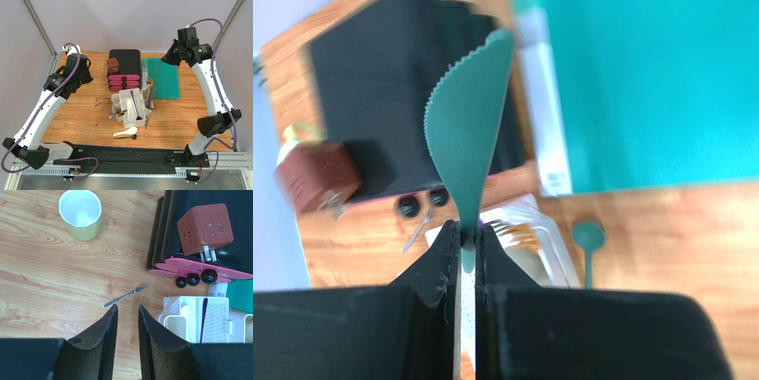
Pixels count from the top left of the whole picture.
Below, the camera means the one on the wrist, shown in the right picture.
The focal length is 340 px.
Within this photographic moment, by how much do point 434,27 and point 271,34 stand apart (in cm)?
56.1

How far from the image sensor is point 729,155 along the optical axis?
0.359 metres

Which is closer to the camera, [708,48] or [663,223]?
[708,48]

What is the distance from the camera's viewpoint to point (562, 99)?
42.0 cm

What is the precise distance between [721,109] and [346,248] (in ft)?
2.171

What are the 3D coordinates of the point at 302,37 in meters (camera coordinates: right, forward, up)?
(-0.401, 0.627, 0.301)

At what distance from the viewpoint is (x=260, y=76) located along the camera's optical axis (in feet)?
2.401

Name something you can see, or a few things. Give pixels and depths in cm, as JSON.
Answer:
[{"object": "teal serrated utensil", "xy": [464, 134], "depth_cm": 9.9}]

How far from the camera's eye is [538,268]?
349 millimetres

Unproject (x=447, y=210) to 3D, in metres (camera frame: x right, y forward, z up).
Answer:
(-0.096, 0.546, -0.033)

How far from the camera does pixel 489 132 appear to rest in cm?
10.0

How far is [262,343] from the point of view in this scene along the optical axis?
0.029 m

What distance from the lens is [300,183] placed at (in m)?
0.314

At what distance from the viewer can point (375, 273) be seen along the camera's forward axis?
2.134 feet

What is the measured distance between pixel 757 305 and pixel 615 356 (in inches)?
17.90

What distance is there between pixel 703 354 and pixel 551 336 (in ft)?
0.045

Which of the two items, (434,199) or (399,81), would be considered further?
(434,199)
